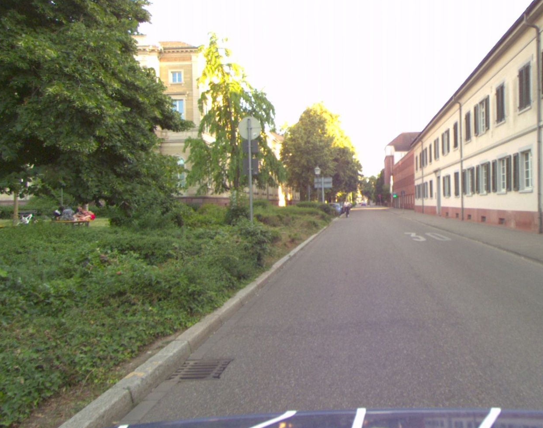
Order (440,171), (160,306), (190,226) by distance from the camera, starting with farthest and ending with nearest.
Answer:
1. (440,171)
2. (190,226)
3. (160,306)

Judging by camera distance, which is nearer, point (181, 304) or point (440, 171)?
point (181, 304)

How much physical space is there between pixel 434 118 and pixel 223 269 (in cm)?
2908

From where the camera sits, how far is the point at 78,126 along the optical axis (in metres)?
8.90

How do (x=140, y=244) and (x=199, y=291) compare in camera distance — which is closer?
(x=199, y=291)

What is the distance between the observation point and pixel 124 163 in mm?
10117

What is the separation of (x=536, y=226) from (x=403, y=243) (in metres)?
5.24

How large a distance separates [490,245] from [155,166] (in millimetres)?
10562

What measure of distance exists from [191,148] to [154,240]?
3776cm

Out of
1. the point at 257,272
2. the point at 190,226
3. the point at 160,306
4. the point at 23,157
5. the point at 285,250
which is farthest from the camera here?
the point at 190,226

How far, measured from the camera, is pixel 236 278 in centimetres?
744

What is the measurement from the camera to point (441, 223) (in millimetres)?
23886

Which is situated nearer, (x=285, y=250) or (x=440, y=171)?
(x=285, y=250)

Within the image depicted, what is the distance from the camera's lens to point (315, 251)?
13181mm

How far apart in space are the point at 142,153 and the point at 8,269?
14.4 ft

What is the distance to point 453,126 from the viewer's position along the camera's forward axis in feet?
86.0

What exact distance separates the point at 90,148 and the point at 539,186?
1387cm

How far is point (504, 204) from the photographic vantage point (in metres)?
16.7

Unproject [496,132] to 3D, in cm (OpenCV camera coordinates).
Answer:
(1108, -407, 1766)

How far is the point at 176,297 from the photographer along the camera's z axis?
538 cm

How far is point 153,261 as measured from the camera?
25.7ft

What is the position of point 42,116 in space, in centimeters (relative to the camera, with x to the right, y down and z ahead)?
(-415, -184, 871)

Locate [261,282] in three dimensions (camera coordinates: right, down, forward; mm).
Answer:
(-103, 1381, 8242)
